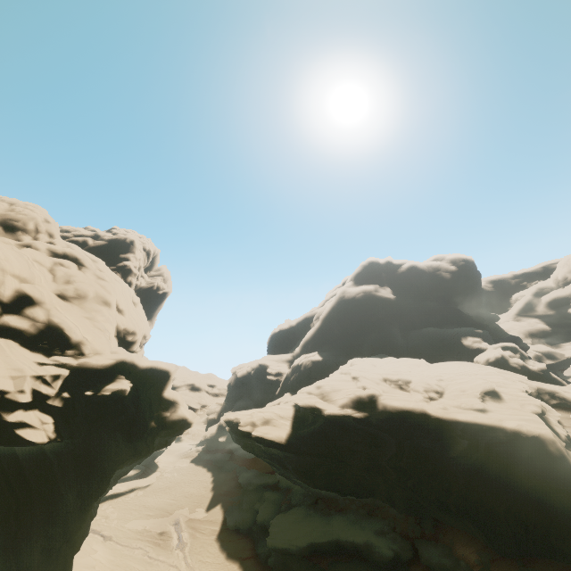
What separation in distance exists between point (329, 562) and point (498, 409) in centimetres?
2254

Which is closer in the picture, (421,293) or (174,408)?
(174,408)

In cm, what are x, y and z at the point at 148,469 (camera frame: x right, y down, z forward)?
(-2433, 3273, 5072)

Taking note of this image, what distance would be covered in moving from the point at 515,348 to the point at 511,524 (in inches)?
1381

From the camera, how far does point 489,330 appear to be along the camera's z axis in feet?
210

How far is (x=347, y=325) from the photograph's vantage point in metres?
66.8

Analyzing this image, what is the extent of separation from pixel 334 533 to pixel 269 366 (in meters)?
38.7

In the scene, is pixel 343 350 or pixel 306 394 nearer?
pixel 306 394

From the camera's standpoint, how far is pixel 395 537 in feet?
89.9

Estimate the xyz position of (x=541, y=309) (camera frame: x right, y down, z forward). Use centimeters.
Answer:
(7112, 658, 7944)

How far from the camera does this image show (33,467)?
17859 mm

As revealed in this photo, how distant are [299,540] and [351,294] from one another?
49.4 metres

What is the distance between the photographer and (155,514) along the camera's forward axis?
40.8 meters

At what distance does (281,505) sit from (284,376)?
26.9 meters

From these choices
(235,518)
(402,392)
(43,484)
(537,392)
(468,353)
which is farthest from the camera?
(468,353)

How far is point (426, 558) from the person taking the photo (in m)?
24.0

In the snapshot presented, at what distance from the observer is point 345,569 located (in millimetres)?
26984

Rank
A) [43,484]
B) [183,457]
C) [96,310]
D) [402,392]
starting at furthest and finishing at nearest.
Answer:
[183,457] > [402,392] > [96,310] > [43,484]

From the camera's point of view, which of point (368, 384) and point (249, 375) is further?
point (249, 375)

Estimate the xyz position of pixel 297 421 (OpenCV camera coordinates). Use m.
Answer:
(1.35, 15.24, 31.98)

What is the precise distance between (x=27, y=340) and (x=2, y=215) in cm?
2180

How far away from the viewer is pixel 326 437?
2956 cm

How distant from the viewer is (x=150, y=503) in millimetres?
42812
